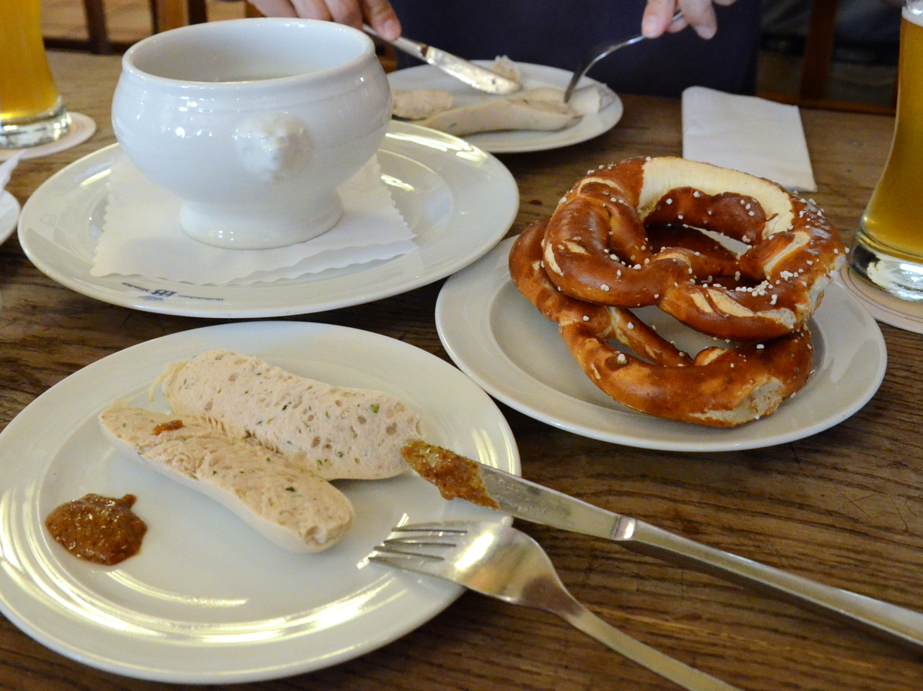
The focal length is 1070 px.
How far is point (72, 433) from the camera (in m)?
0.405
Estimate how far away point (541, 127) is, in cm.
69.8
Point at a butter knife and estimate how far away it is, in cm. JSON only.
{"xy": [725, 566], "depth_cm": 34.1}
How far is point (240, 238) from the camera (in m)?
0.538
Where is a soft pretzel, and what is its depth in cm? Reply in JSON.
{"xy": [687, 269], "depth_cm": 43.9}
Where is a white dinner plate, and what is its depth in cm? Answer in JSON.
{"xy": [197, 539], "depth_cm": 36.9}
